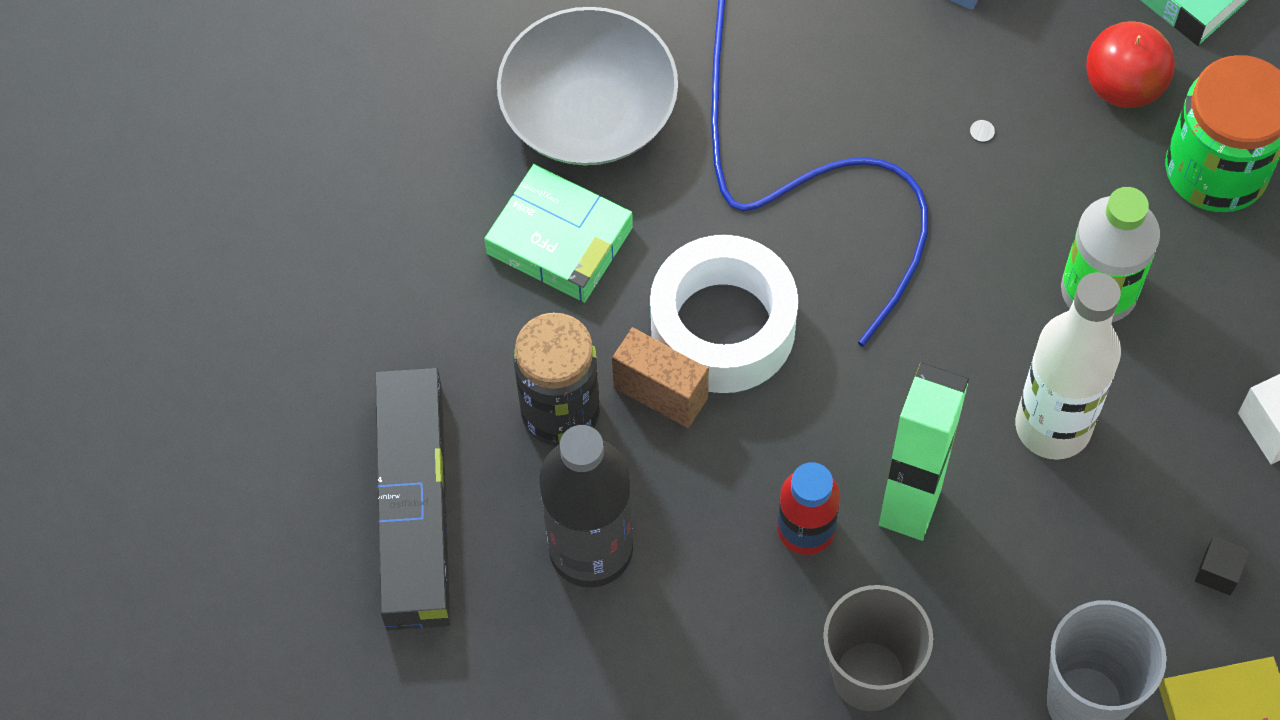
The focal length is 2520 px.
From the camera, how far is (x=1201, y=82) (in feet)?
6.402

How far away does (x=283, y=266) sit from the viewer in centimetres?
202.5

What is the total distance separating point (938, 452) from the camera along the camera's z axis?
176.3cm

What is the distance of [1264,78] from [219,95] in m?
0.846

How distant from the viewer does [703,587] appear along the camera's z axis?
1905 mm

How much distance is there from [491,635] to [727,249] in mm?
354

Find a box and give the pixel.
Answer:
[411, 499]

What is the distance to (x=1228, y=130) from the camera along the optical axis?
6.342ft

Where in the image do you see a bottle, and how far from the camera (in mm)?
[1114,246], 1896 mm

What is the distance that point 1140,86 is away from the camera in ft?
6.650

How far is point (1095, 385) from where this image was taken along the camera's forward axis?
1.823 metres

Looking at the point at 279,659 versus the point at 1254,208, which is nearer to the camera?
the point at 279,659

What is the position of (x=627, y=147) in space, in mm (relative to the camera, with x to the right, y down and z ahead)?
(-10, -173, 2048)

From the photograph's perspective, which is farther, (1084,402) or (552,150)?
(552,150)

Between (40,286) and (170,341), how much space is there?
11.9 cm

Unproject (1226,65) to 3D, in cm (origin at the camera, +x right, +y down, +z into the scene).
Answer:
(45.6, -22.9, 195.7)

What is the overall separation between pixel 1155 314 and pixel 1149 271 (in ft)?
0.125

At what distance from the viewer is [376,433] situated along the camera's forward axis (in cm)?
192.0
